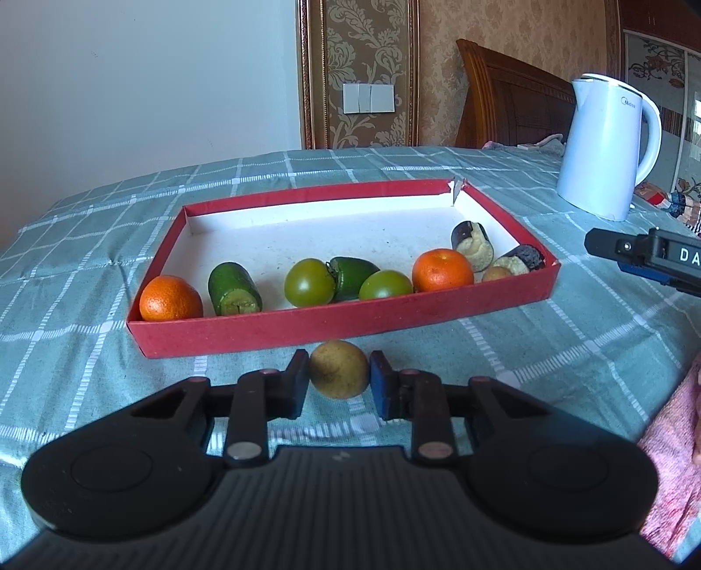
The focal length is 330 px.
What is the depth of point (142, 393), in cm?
16.1
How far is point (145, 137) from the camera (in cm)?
67.4
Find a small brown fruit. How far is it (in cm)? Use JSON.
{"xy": [496, 273], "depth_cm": 22.1}
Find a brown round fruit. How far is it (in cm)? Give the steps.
Pixel: (338, 368)
Opposite edges: (339, 340), (339, 399)
Size in pixels = 399 − 340 = 59 px
Physical size ≈ 2.7 cm
Depth = focal length × physical size / size in pixels = 330 × 2.7 / 59 = 15.1 cm
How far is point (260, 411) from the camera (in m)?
0.077
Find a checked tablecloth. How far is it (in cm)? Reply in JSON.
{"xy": [569, 342], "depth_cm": 19.2}
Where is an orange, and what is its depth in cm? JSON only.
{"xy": [171, 299], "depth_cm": 17.7}
